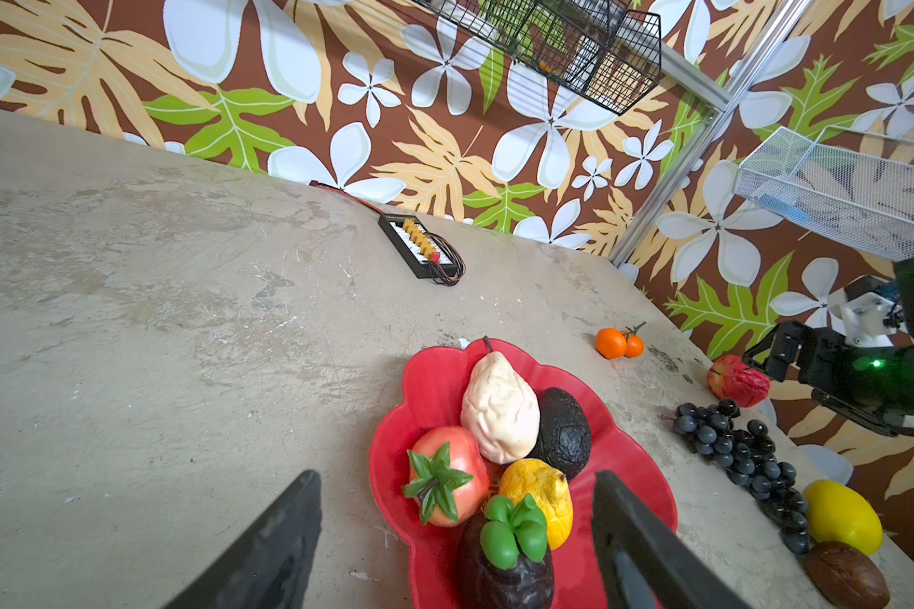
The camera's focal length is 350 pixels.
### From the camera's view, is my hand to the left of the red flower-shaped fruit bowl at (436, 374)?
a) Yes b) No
b) No

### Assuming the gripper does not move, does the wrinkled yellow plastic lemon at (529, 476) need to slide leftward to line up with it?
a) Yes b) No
a) Yes

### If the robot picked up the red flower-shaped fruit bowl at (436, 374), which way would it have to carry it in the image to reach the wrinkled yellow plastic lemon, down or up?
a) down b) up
a) down

